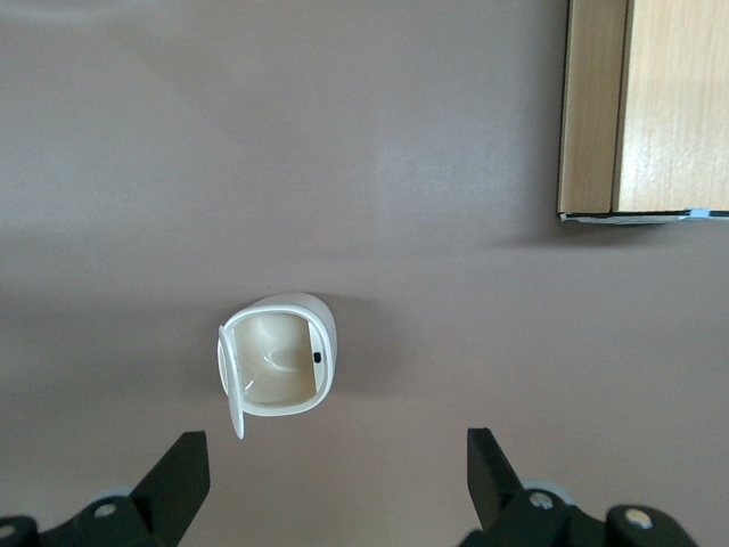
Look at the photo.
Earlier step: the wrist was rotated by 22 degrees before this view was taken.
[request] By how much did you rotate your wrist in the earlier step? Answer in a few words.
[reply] 22 degrees
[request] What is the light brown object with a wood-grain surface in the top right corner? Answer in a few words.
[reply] A wooden cabinet or box
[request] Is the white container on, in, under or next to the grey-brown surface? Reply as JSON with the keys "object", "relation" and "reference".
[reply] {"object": "white container", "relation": "on", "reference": "grey-brown surface"}
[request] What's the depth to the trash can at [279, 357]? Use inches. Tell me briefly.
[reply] About 22.8in.
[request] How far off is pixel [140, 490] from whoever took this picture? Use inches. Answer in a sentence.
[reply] The camera is 4.7in from pixel [140, 490].
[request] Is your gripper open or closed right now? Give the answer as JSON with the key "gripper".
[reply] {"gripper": "open"}
